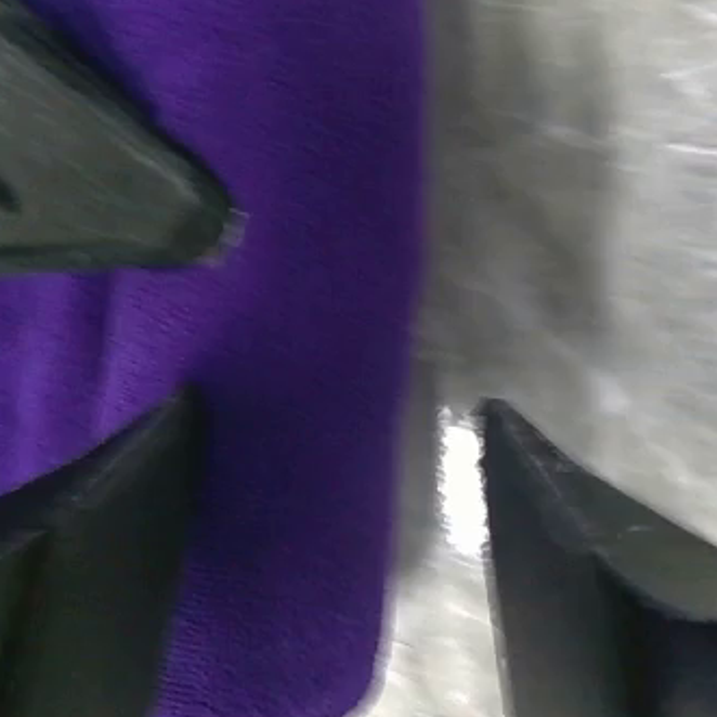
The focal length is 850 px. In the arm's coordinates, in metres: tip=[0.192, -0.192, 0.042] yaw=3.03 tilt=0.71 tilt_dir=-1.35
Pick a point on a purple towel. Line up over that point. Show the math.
Purple towel: at (267, 113)
Spot straight below the gripper: (338, 413)
Gap right in the picture: about -0.011 m
Gap up in the picture: about 0.051 m
Picture right, in the arm's axes = (cos(yaw), sin(yaw)) = (cos(3.03), sin(3.03)) = (-0.994, 0.111)
Picture up, in the arm's axes = (-sin(yaw), cos(yaw)) = (-0.111, -0.994)
Move = gap right * picture right + gap up * picture up = -0.011 * (-0.994, 0.111) + 0.051 * (-0.111, -0.994) = (0.005, -0.052) m
Goal = tip + move = (0.192, -0.192) + (0.005, -0.052) = (0.197, -0.244) m
Length of the move = sqrt(0.005^2 + (-0.052)^2) = 0.052 m
Lined up before the move (within 0.02 m)? 0.052 >= 0.02, so no
